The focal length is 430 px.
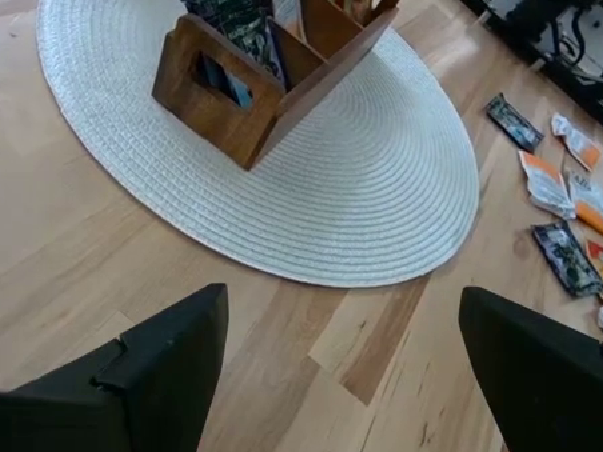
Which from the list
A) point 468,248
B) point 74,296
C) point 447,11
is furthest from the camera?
point 447,11

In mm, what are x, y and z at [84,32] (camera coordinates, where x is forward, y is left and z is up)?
(287, 142, 127)

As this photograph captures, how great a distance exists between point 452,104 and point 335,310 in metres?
0.311

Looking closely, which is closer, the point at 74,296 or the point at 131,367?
the point at 131,367

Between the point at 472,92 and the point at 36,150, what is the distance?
455 millimetres

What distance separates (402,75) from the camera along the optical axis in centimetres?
44.4

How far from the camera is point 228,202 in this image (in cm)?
26.6

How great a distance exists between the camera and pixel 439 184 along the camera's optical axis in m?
0.371

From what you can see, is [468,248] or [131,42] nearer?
[131,42]

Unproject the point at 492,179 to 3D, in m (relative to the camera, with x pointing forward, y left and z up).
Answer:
(0.421, -0.190, 0.046)

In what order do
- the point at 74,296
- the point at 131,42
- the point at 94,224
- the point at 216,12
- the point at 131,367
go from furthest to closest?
the point at 131,42 > the point at 216,12 > the point at 94,224 > the point at 74,296 > the point at 131,367

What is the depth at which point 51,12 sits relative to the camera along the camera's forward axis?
28.3 cm

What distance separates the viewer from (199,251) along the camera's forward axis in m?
0.241

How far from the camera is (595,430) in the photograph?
0.062 metres

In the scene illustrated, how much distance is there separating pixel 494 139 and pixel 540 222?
0.107 metres

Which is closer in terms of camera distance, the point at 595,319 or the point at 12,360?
the point at 12,360

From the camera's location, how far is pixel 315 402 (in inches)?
8.80

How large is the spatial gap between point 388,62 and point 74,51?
0.297m

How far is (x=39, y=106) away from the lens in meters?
0.246

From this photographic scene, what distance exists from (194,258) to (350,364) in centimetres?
10.6

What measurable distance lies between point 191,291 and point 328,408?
95mm

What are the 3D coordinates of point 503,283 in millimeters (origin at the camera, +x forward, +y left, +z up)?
(342, -163, -46)

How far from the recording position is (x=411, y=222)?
0.329m
